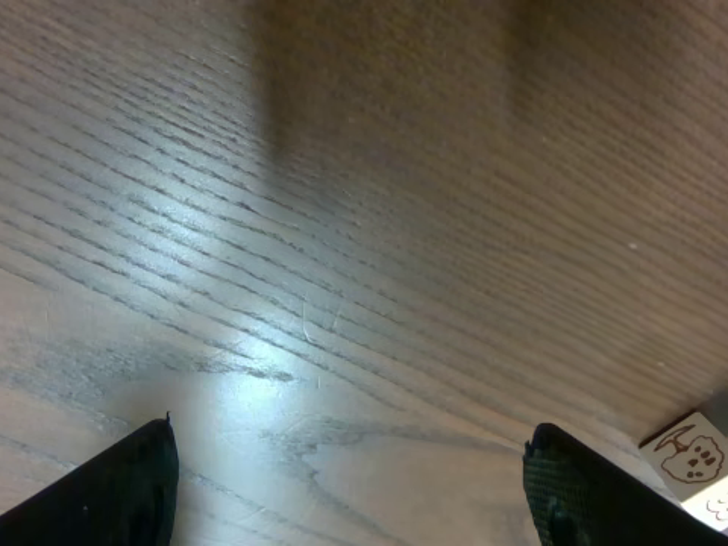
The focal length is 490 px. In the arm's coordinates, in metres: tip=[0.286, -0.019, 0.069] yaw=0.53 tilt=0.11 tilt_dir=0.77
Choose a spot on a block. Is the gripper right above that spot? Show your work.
Block: at (715, 480)
Where the gripper would land: (324, 273)
Error right in the picture ≈ 0.149 m
Error up in the picture ≈ -0.080 m
Picture right, in the arm's axes = (cos(yaw), sin(yaw)) = (cos(0.53), sin(0.53)) = (0.863, 0.506)
Picture up, in the arm's axes = (-sin(yaw), cos(yaw)) = (-0.506, 0.863)
Move = error right × picture right + error up × picture up = 0.149 × (0.863, 0.506) + (-0.080) × (-0.506, 0.863) = (0.169, 0.006) m
New position = tip + move = (0.286, -0.019) + (0.169, 0.006) = (0.455, -0.013) m
Distance to move = √(0.169² + 0.006²) = 0.169 m
Lined up (within 0.02 m)? 0.169 ≥ 0.02, so no
